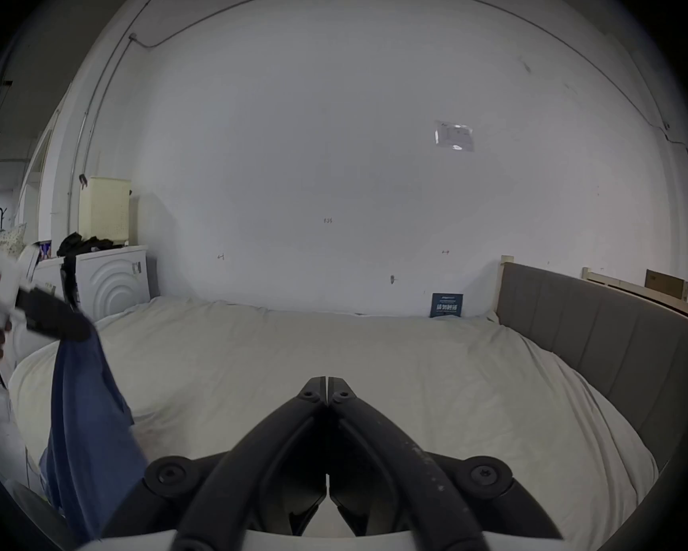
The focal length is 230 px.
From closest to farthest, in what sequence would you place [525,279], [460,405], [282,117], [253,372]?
[460,405], [253,372], [525,279], [282,117]

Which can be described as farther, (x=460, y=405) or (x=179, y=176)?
(x=179, y=176)

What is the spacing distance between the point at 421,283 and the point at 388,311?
8.85 inches

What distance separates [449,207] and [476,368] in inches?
31.59

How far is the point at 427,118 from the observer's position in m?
0.985

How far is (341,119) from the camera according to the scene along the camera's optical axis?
3.383ft

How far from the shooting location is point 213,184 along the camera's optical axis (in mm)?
1150

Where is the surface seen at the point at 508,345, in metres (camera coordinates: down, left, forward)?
(0.258, -0.630, 0.691)

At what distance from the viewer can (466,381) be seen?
0.524 m

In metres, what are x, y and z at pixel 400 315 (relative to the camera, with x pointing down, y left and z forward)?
(0.210, -0.300, 1.168)

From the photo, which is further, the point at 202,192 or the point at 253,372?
the point at 202,192

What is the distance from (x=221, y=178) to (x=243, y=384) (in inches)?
46.11

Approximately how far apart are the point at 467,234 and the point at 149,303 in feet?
5.934

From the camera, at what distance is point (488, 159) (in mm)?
987

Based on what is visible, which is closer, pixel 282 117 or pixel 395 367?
pixel 395 367

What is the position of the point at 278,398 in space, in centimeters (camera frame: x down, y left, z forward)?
(29.0, 15.1, 46.7)

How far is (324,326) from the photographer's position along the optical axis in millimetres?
939

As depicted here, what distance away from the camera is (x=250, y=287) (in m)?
1.222

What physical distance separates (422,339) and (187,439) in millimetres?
798

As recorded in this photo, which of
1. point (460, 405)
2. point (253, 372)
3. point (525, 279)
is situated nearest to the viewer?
point (460, 405)

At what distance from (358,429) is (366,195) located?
1.126 metres

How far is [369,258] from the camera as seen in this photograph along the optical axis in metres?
1.139

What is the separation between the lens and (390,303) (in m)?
1.163
